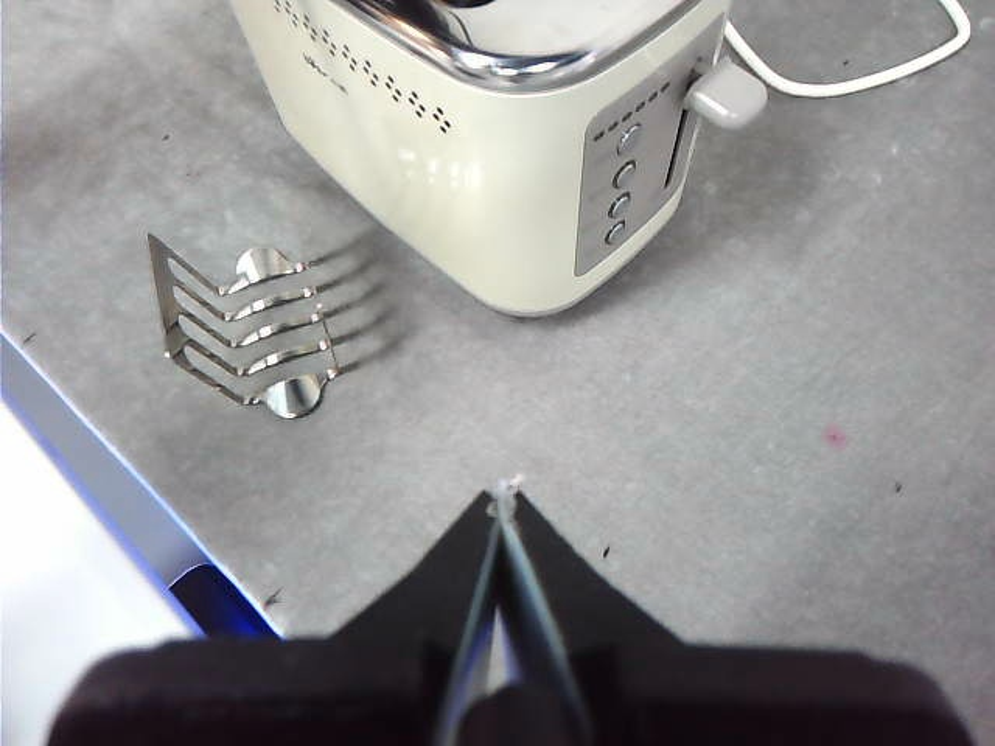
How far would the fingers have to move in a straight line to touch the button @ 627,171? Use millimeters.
Roughly 220 mm
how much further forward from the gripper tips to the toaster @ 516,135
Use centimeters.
Roughly 16 cm
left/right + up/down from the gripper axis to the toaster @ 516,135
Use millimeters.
3 mm to the right, then 59 mm up
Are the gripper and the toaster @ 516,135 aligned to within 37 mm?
No
